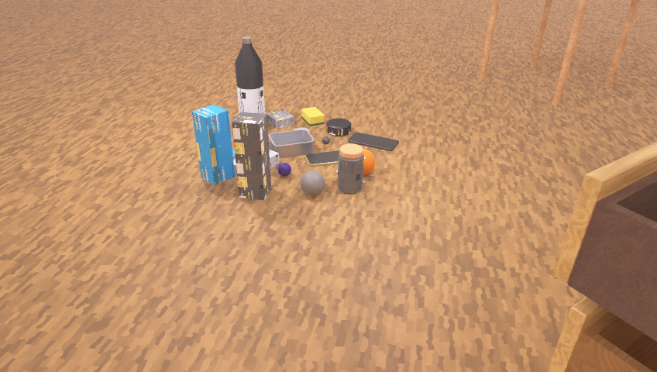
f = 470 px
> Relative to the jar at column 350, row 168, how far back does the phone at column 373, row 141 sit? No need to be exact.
0.3m
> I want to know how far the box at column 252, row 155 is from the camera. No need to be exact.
1.2m
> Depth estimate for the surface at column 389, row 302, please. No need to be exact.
0.9m
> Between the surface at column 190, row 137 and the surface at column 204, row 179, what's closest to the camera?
The surface at column 204, row 179
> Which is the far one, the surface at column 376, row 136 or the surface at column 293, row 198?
The surface at column 376, row 136
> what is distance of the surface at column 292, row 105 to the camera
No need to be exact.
1.8m
